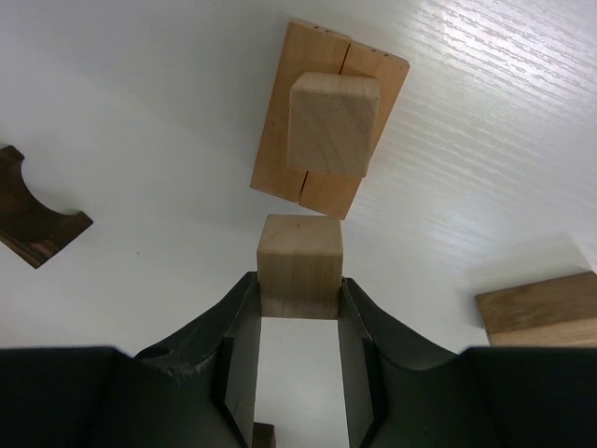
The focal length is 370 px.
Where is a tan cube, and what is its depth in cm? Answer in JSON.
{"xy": [299, 251], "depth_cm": 12.7}
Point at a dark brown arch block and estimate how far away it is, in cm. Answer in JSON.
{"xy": [34, 231], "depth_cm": 20.9}
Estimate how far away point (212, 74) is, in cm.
16.5
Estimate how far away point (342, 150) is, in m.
0.13
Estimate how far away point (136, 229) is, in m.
0.22
